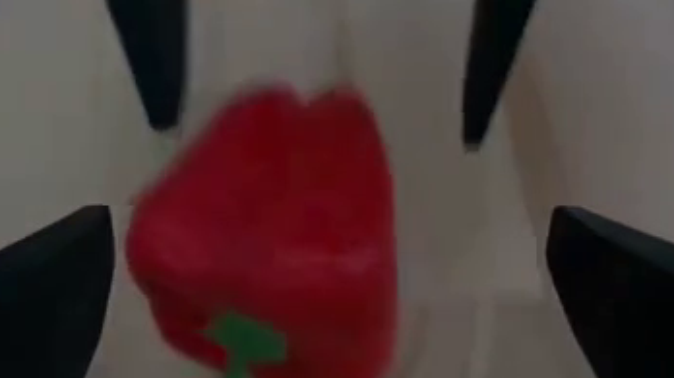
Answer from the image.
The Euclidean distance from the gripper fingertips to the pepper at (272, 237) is 2.6 centimeters.
